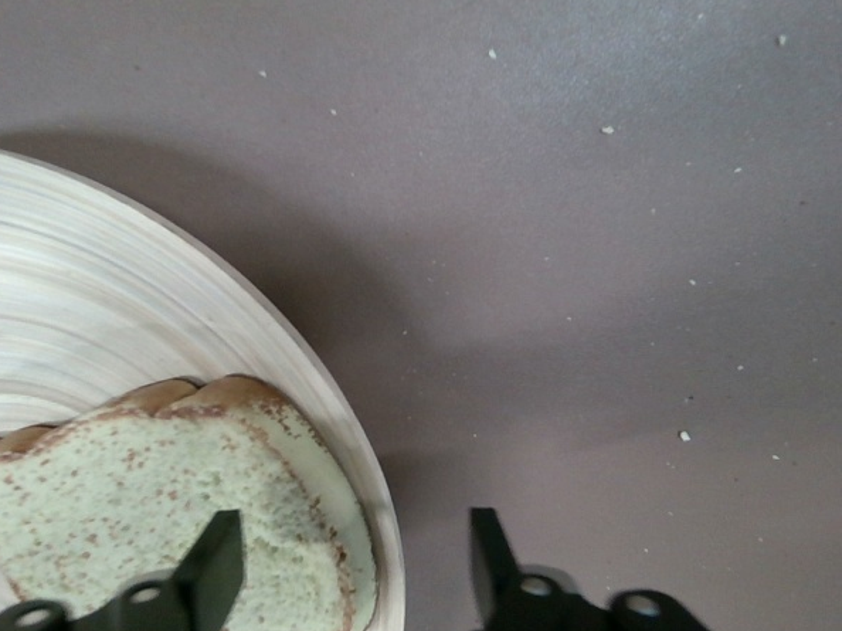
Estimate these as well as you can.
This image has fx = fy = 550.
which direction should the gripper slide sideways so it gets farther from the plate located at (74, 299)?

Right.

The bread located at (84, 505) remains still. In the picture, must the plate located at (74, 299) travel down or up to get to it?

Down.

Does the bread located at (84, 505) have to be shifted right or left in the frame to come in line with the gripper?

Right.

